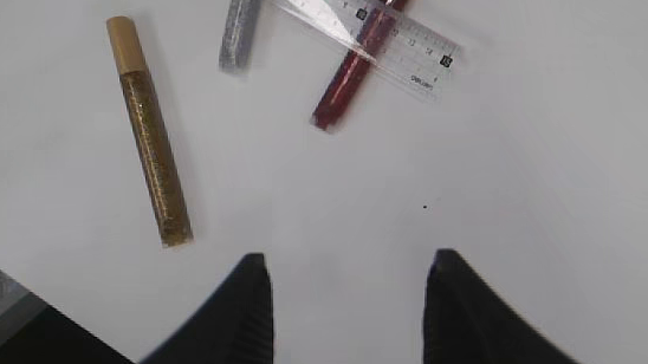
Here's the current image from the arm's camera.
How much distance separates the camera from the red glue pen, in millimeters?
Answer:
303 millimeters
Depth reading at the ruler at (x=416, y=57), in millimeters?
Answer:
295 millimeters
